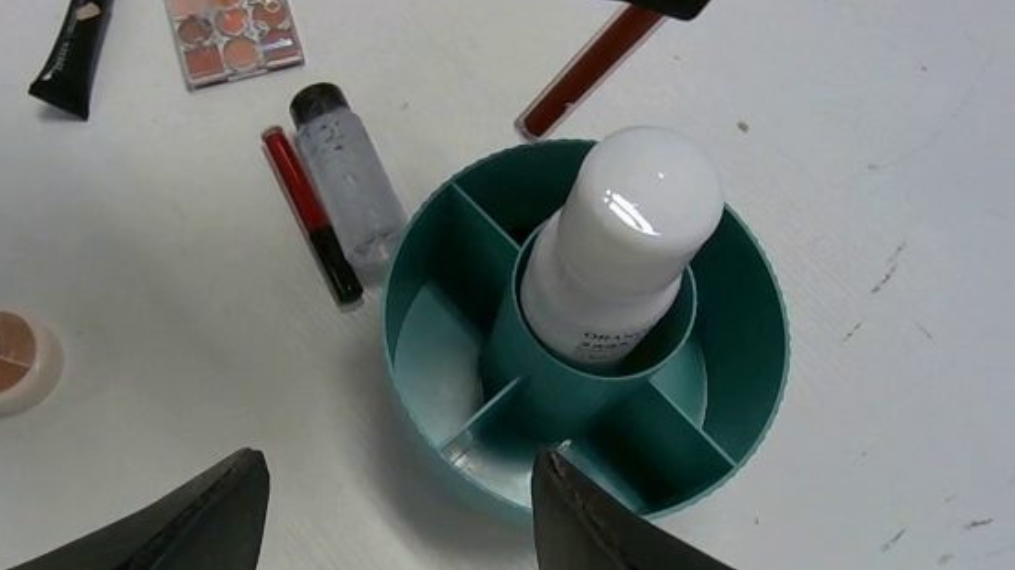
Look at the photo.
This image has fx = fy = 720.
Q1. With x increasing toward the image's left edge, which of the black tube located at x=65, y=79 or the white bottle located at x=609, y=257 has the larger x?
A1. the black tube

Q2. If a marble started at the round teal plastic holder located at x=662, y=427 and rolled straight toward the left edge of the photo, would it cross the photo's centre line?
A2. yes

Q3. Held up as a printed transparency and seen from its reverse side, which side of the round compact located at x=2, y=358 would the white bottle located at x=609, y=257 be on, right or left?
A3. left

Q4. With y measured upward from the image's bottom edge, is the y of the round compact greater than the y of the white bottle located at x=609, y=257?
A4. no

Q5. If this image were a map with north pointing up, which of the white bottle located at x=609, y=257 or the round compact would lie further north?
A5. the white bottle

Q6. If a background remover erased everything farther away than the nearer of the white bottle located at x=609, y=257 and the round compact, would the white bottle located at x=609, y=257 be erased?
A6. no

